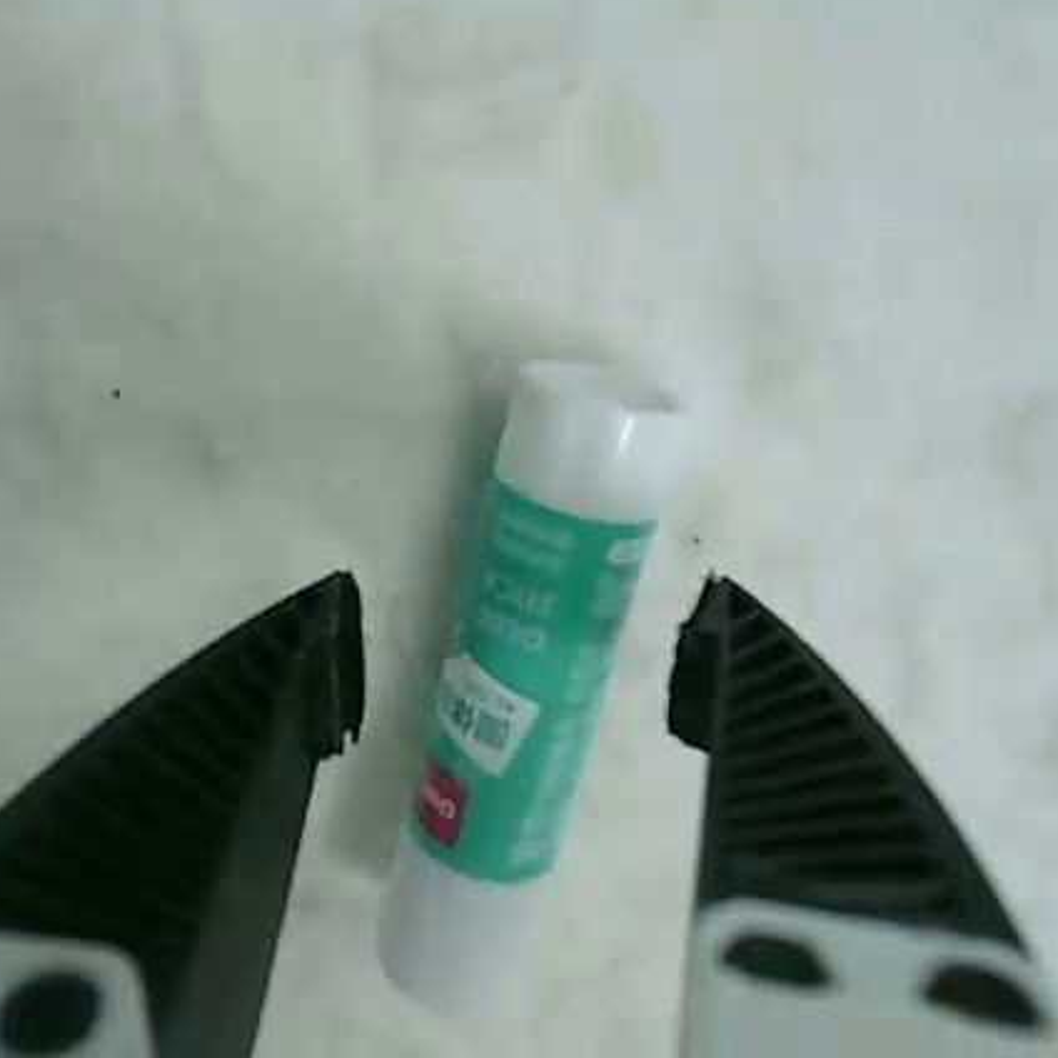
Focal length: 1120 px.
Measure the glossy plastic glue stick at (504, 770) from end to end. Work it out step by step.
Physical size ≈ 8.7 cm
Edges: (442, 1009), (610, 370)
Size in pixels = √((610 - 442)² + (1009 - 370)²) = 661 px
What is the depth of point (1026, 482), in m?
0.139
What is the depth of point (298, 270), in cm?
14.0
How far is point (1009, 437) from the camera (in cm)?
13.8
